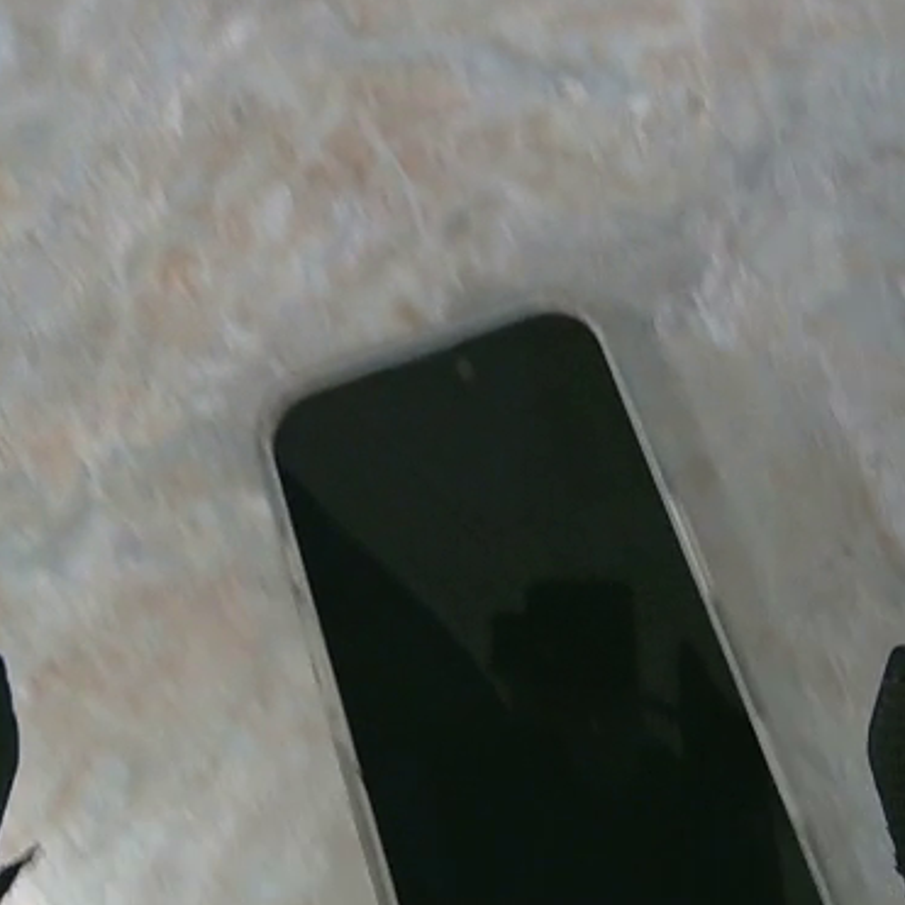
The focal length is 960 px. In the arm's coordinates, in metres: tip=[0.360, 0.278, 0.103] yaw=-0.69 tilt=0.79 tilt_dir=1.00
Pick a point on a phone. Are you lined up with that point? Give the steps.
Phone: pixel (567, 779)
Going straight down, the gripper lands at: (500, 689)
Gap right in the picture ≈ 0.011 m
Gap up in the picture ≈ -0.015 m
Picture right, in the arm's axes = (cos(yaw), sin(yaw)) = (cos(-0.69), sin(-0.69)) = (0.771, -0.637)
Picture up, in the arm's axes = (-sin(yaw), cos(yaw)) = (0.637, 0.771)
Move = gap right · picture right + gap up · picture up = 0.011 · (0.771, -0.637) + (-0.015) · (0.637, 0.771) = (-0.001, -0.019) m
Goal = tip + move = (0.360, 0.278) + (-0.001, -0.019) = (0.359, 0.259) m
Length of the move = √((-0.001)² + (-0.019)²) = 0.019 m
Lined up (within 0.02 m)? 0.019 < 0.02, so yes
